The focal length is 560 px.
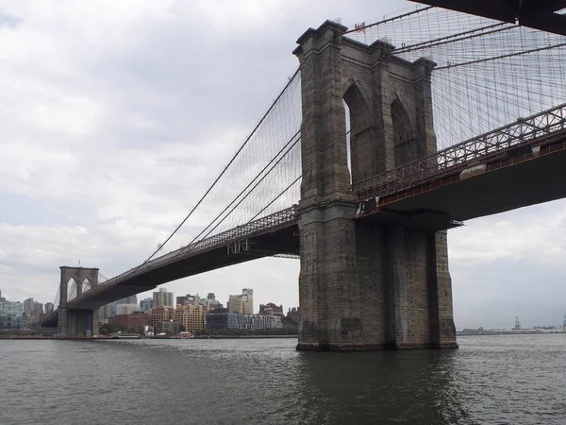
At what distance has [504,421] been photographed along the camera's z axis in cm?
1486

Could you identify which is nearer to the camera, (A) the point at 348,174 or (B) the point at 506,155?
(B) the point at 506,155

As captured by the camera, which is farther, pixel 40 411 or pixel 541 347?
pixel 541 347

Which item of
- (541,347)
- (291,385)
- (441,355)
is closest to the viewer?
(291,385)

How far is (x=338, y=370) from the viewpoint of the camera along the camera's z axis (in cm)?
2812

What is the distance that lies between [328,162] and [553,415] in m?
31.0

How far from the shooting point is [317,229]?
145ft

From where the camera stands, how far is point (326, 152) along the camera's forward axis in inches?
1788

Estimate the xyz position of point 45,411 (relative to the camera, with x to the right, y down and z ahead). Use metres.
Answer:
(-7.77, 6.50, 18.23)

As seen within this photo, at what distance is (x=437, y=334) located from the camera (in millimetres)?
47406

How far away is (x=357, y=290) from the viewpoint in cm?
4303

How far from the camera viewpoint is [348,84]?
48969 millimetres

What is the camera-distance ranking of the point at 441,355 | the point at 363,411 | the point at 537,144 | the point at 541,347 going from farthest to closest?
1. the point at 541,347
2. the point at 441,355
3. the point at 537,144
4. the point at 363,411

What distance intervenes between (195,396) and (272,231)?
32.3m

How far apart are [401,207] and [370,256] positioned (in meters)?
5.65

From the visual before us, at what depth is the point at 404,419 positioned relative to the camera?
15.1 metres

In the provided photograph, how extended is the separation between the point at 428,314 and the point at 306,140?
1835cm

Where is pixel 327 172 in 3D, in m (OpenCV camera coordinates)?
(3.62, -3.24, 45.03)

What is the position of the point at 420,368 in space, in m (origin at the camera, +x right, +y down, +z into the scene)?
(7.11, 8.09, 28.84)

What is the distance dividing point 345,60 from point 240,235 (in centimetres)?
2102

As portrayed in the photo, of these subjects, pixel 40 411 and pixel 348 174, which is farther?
pixel 348 174

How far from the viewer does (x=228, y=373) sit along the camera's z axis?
28891mm

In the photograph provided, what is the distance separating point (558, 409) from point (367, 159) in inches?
1349
